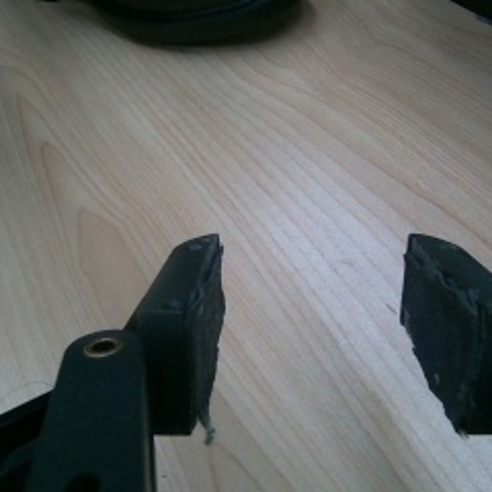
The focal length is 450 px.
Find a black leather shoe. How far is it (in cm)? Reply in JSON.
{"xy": [158, 21], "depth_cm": 25.4}
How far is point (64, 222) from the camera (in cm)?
21.6
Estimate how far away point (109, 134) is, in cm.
24.0
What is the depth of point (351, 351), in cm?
16.2
